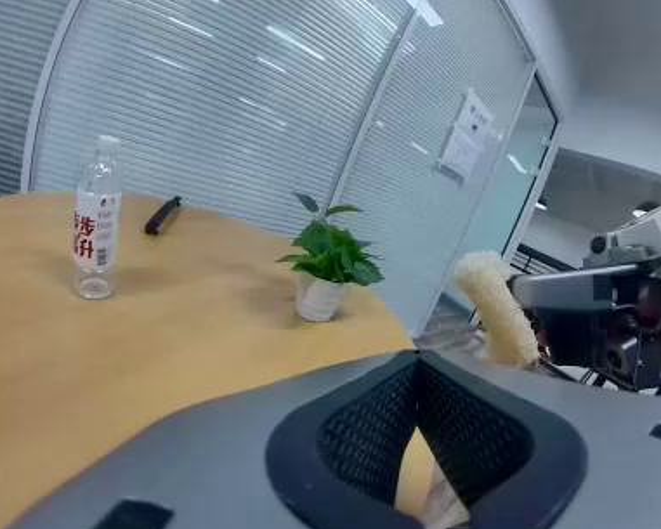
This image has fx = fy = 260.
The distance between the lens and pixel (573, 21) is 95 cm.
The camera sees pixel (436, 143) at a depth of 114 cm.
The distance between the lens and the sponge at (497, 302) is 14 cm.
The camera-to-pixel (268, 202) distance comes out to 99 cm.
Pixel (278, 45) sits 74 cm from the camera.
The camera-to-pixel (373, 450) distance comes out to 8 cm.
